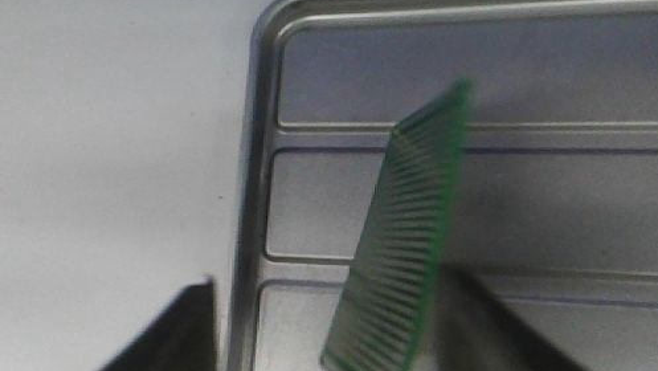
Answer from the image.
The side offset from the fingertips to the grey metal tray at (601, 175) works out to 8.3 centimeters to the right.
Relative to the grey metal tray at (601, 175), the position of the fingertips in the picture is lower.
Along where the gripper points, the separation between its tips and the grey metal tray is 8.5 centimeters.
